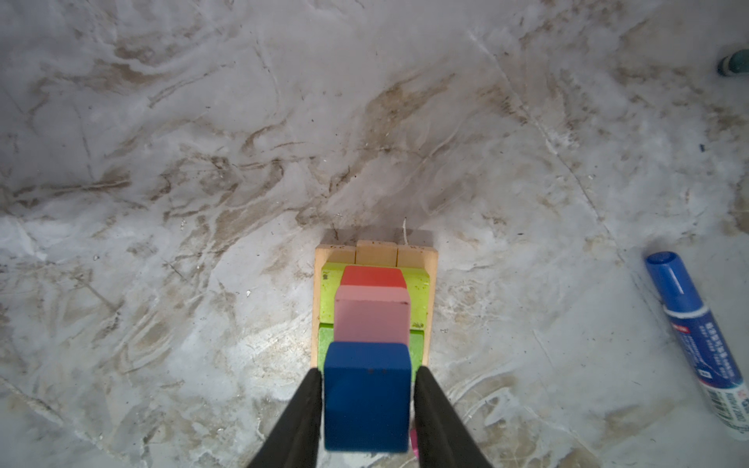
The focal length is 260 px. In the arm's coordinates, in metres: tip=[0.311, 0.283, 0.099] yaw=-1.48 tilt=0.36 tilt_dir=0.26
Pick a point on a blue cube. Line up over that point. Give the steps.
Blue cube: at (368, 369)
Where the gripper would land: (365, 382)
Gap right in the picture ~ 0.001 m
Gap up in the picture ~ 0.010 m
Picture right, in the arm's axes = (cos(yaw), sin(yaw)) = (cos(-1.48), sin(-1.48)) = (0.091, -0.996)
Picture up, in the arm's axes = (-sin(yaw), cos(yaw)) = (0.996, 0.091)
Move = gap right * picture right + gap up * picture up = 0.001 * (0.091, -0.996) + 0.010 * (0.996, 0.091) = (0.010, 0.000) m
Goal = tip + move = (0.311, 0.283) + (0.010, 0.000) = (0.321, 0.283) m
Distance to move = sqrt(0.010**2 + 0.000**2) = 0.010 m
Lined up to begin with (within 0.02 m)? 0.010 < 0.02, so yes
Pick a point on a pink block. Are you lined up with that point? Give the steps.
Pink block: at (373, 309)
Where the gripper would land: (365, 382)
Gap right in the picture ~ 0.002 m
Gap up in the picture ~ 0.022 m
Picture right, in the arm's axes = (cos(yaw), sin(yaw)) = (cos(-1.48), sin(-1.48)) = (0.091, -0.996)
Picture up, in the arm's axes = (-sin(yaw), cos(yaw)) = (0.996, 0.091)
Move = gap right * picture right + gap up * picture up = 0.002 * (0.091, -0.996) + 0.022 * (0.996, 0.091) = (0.022, 0.000) m
Goal = tip + move = (0.311, 0.283) + (0.022, 0.000) = (0.333, 0.283) m
Distance to move = sqrt(0.022**2 + 0.000**2) = 0.022 m
Lined up (within 0.02 m)? 0.022 >= 0.02, so no
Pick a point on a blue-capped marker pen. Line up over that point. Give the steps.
Blue-capped marker pen: at (677, 304)
Where the gripper would land: (365, 382)
Gap right in the picture ~ 0.185 m
Gap up in the picture ~ 0.001 m
Picture right, in the arm's axes = (cos(yaw), sin(yaw)) = (cos(-1.48), sin(-1.48)) = (0.091, -0.996)
Picture up, in the arm's axes = (-sin(yaw), cos(yaw)) = (0.996, 0.091)
Move = gap right * picture right + gap up * picture up = 0.185 * (0.091, -0.996) + 0.001 * (0.996, 0.091) = (0.018, -0.184) m
Goal = tip + move = (0.311, 0.283) + (0.018, -0.184) = (0.329, 0.099) m
Distance to move = sqrt(0.018**2 + (-0.184)**2) = 0.185 m
Lined up to begin with (within 0.02 m)? 0.185 >= 0.02, so no
